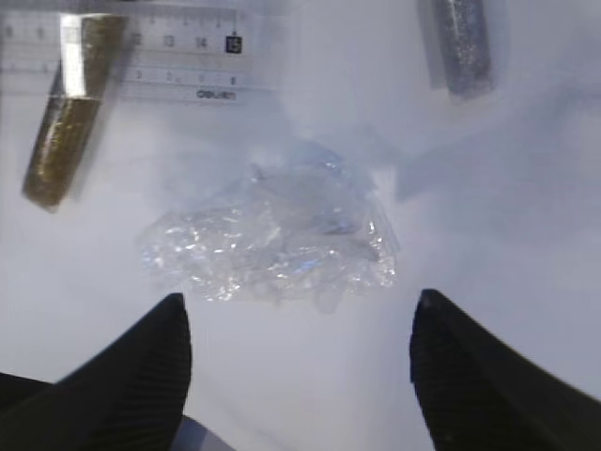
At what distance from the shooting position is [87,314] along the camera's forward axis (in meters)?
0.199

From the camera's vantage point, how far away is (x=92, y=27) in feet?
0.477

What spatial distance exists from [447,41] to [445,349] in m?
0.096

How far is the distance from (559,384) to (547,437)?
0.018 metres

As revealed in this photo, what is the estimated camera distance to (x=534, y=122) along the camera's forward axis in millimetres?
159

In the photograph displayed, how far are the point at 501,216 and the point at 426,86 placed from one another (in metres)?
0.057

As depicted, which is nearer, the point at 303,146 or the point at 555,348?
the point at 303,146

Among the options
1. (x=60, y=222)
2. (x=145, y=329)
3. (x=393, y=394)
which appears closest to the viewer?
(x=145, y=329)

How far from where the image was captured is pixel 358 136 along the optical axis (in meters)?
0.164

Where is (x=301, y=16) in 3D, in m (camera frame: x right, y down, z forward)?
(0.000, -0.062, 0.151)

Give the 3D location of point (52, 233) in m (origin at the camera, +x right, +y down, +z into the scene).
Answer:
(-0.100, 0.010, 0.186)

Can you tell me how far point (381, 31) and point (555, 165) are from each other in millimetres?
78

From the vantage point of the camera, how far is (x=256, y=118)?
0.538ft

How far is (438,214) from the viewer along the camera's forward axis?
0.569 feet

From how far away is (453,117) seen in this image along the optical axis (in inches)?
6.30

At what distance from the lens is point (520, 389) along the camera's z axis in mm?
75

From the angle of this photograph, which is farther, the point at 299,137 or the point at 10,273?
the point at 10,273

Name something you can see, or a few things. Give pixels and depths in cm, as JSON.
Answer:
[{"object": "crumpled plastic sheet", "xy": [272, 240], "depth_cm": 18.1}]
